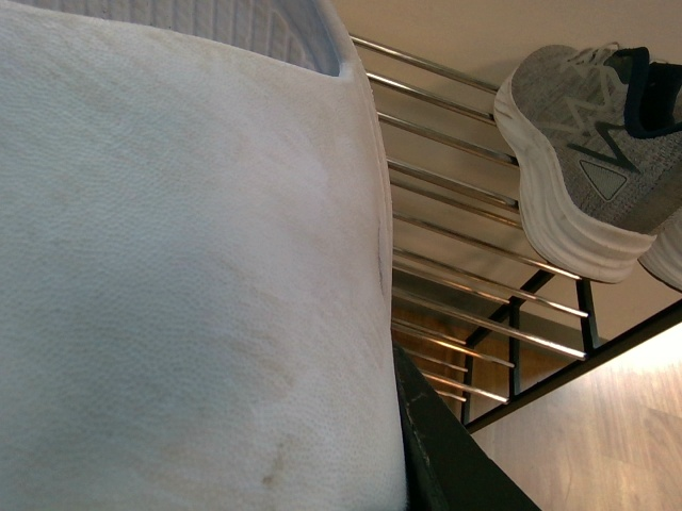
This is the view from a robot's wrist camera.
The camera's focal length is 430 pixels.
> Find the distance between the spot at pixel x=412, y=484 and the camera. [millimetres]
~65 millimeters
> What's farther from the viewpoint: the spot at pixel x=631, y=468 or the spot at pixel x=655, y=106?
the spot at pixel x=631, y=468
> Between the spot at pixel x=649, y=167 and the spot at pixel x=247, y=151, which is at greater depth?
the spot at pixel x=649, y=167
